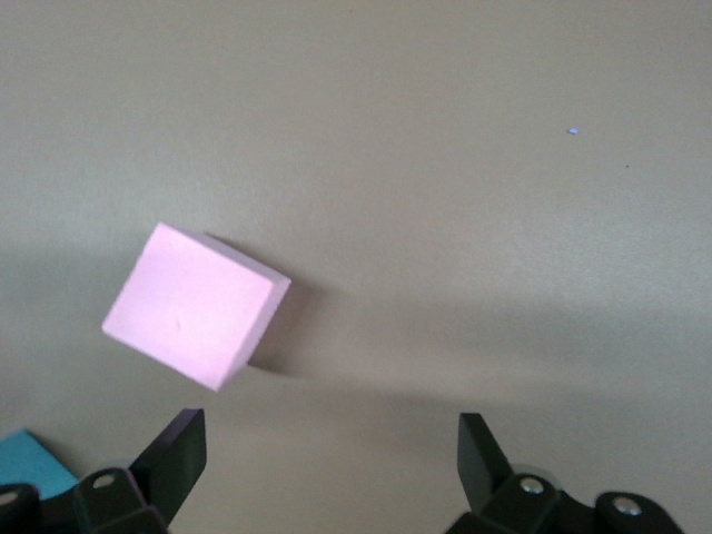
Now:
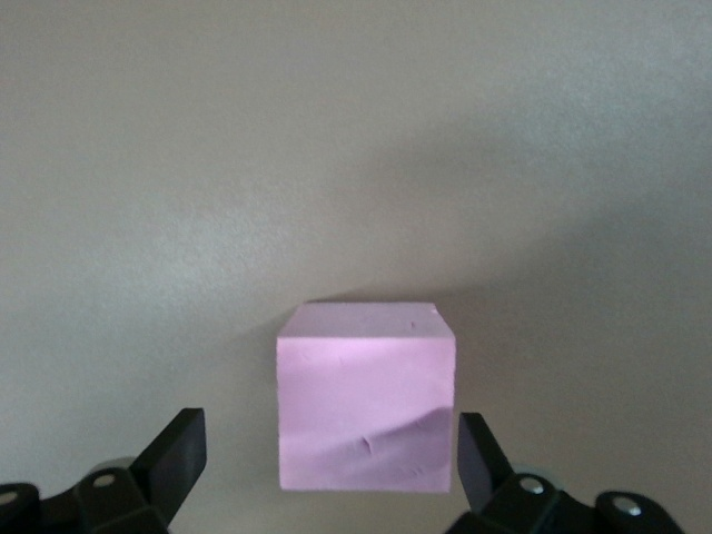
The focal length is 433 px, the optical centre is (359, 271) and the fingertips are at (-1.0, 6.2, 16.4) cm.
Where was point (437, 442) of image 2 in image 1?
[226, 348]
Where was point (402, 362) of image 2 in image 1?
[233, 280]
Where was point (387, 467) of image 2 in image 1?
[183, 350]
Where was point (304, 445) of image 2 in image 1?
[135, 305]
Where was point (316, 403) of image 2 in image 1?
[160, 280]
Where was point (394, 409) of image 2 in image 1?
[209, 310]
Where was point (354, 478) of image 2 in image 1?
[156, 346]
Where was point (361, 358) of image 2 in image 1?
[208, 265]
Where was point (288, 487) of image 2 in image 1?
[106, 330]
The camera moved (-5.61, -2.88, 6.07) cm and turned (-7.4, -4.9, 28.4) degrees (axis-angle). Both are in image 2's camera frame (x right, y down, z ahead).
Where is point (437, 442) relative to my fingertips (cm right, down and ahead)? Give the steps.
Match in image 1: (226, 348)
Lens distortion: small
With the camera's turn undone = (226, 348) rotated by (7.4, 4.9, -28.4) degrees = (303, 335)
Disparity in x = 303 - 437 = -134 px
Pixels from centre = 303 - 359 = -56 px
Depth = (focal length * move right - pixels from centre * move ahead) / disparity = (433 * (-5.61) - (-56) * 6.07) / (-134) = (-2429.13 - (-339.92)) / (-134) = -2089.21 / (-134) = 15.6 cm
Right of the camera = (x - centre x) * depth / focal length = (437 - 359) * 15.6 / 433 = 2.8 cm
Down from the camera = (y - centre y) * depth / focal length = (442 - 271) * 15.6 / 433 = 6.2 cm
From the fingertips = (right, down, depth) - fingertips = (2.8, 6.2, 15.6) - (-1.0, 6.2, 16.4) = (3.8, 0.0, -0.8) cm
If I closed now, would that point be between the fingertips? maybe
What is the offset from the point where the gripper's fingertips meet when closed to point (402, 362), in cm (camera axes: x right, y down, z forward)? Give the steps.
Match in image 1: (233, 280)
Lens distortion: small
With the camera's turn undone = (233, 280) rotated by (7.4, 4.9, -28.4) degrees = (277, 275)
Disparity in x = 277 - 402 = -125 px
Pixels from centre = 277 - 359 = -82 px
Depth = (focal length * move right - pixels from centre * move ahead) / disparity = (433 * (-5.61) - (-82) * 6.07) / (-125) = (-2429.13 - (-497.74)) / (-125) = -1931.39 / (-125) = 15.5 cm
Right of the camera = (x - centre x) * depth / focal length = (402 - 359) * 15.5 / 433 = 1.5 cm
Down from the camera = (y - centre y) * depth / focal length = (362 - 271) * 15.5 / 433 = 3.3 cm
From the fingertips = (right, down, depth) - fingertips = (1.5, 3.3, 15.5) - (-1.0, 6.2, 16.4) = (2.5, -2.9, -0.9) cm
If I closed now, would that point be between the fingertips? no
